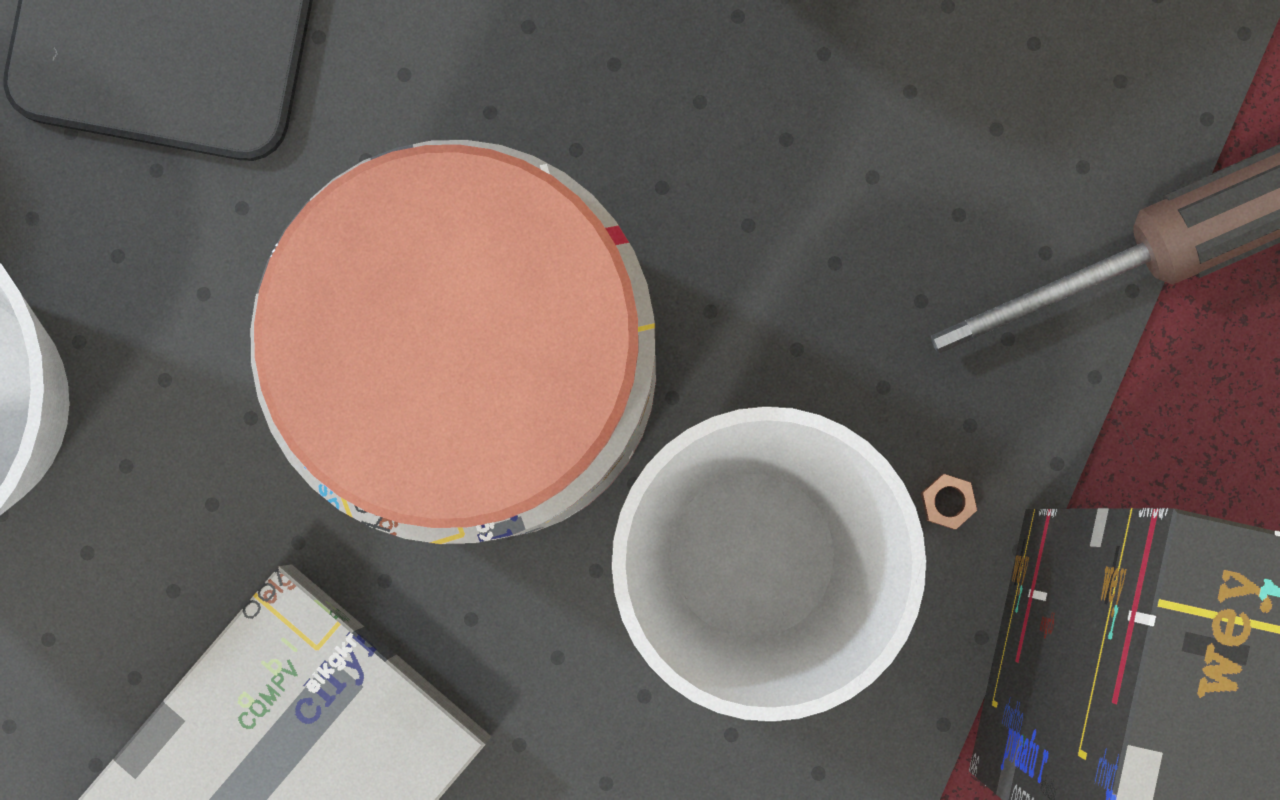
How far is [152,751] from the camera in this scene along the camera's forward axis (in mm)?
662

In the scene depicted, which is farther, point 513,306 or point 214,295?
point 214,295

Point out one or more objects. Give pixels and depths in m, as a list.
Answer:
- cup (768,564): 0.684 m
- jar (455,343): 0.547 m

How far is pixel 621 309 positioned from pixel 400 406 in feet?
0.167

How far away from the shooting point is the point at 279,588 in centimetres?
66.3

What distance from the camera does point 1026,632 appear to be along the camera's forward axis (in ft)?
2.093

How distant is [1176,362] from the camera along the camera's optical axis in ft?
2.268

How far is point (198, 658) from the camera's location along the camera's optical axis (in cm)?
68.8

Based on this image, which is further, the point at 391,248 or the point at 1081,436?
the point at 1081,436

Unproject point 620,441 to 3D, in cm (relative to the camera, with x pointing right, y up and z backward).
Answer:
(-0.4, -0.9, -56.5)

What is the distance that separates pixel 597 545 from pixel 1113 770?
0.224 metres

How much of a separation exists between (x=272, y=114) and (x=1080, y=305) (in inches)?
8.68

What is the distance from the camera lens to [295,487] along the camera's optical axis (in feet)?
2.263

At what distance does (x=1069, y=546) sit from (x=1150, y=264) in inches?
4.38

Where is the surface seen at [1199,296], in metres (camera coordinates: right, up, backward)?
(0.149, 0.028, -0.692)

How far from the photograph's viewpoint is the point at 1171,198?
67.6cm

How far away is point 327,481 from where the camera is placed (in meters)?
0.547
